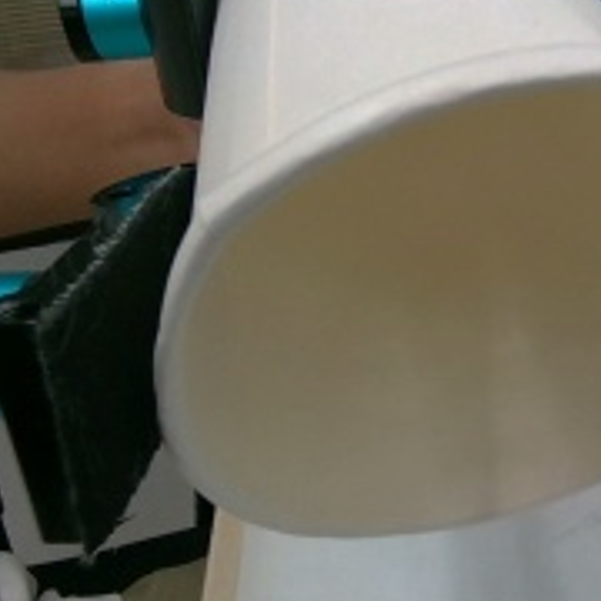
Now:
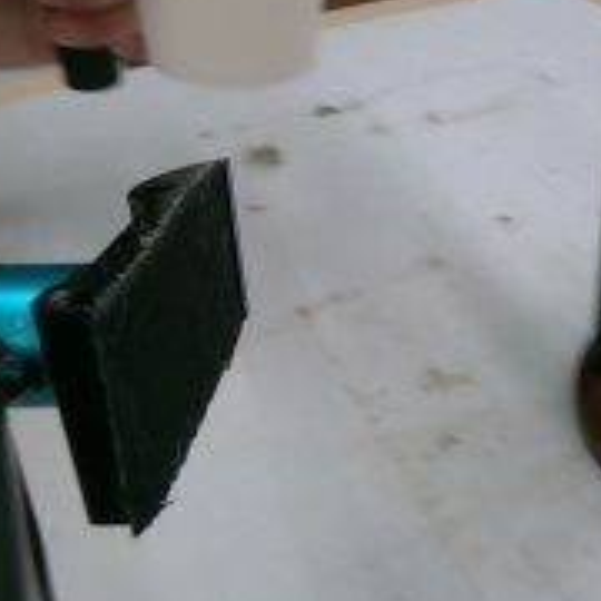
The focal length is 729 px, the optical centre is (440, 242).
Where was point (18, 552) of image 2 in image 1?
on the gripper
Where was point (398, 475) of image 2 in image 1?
out of view
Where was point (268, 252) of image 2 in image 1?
hidden
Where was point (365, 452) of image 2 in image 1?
out of view
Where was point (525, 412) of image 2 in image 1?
out of view
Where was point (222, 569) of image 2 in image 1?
out of view
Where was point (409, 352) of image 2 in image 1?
out of view
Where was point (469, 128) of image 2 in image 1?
out of view
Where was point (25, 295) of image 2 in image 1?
on the gripper
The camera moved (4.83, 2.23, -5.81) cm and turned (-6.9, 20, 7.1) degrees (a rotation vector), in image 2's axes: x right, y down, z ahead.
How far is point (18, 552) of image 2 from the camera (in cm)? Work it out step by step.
Match in image 1: it moves with the camera, so can't triangulate
Depth by eye ≈ 5.0 cm
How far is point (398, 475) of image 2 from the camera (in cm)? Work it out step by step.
Match in image 1: out of view, so can't triangulate
Depth by eye ≈ 26.2 cm
